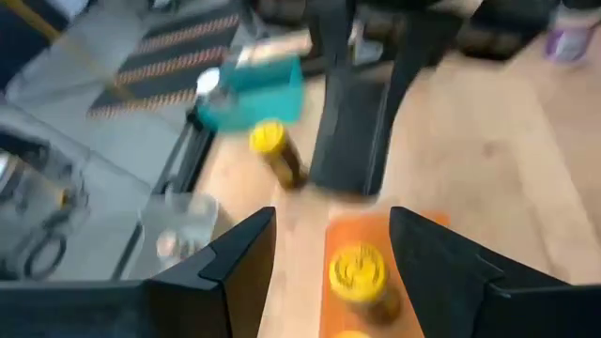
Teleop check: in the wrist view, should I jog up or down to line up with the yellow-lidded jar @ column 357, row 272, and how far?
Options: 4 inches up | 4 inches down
4 inches down

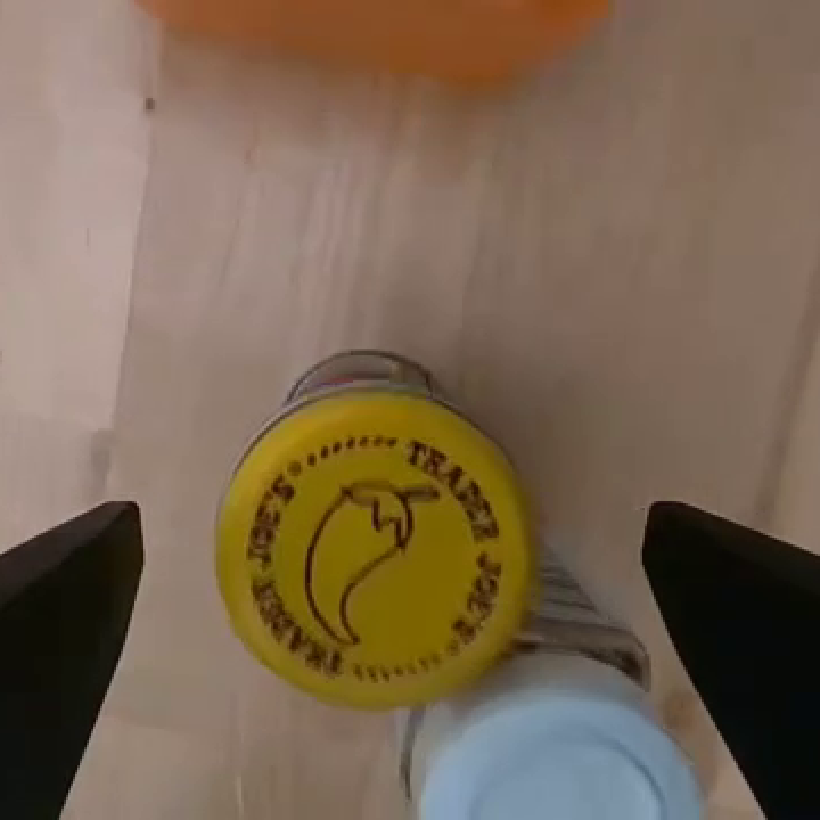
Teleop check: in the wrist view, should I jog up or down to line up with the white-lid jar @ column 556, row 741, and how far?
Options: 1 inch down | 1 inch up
1 inch down

